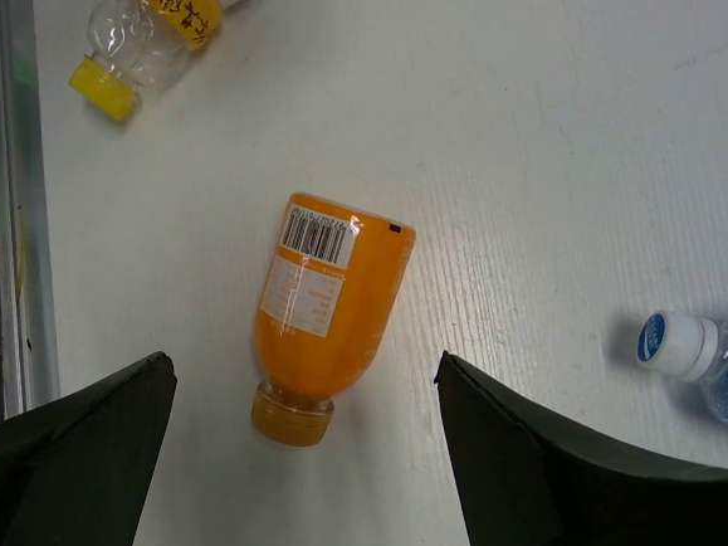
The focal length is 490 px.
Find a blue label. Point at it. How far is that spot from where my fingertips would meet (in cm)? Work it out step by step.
Where the fingertips would meet: pixel (305, 364), depth ≈ 14.9 cm
Blue label: pixel (650, 339), depth ≈ 23.6 cm
Ahead = object depth - fingertip depth = 23.6 - 14.9 = 8.7 cm
Right of the fingertips ≈ 16.3 cm
Down from the fingertips ≈ -0.2 cm
Distance = √(ahead² + right² + down²) = √(8.7² + 16.3² + (-0.2)²) = 18.5 cm
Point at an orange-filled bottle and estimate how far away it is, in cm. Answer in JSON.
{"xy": [341, 258], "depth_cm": 20.7}
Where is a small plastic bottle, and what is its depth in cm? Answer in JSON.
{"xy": [684, 346], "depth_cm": 22.2}
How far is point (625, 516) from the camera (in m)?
0.057
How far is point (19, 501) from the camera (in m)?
0.076
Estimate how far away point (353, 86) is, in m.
0.288
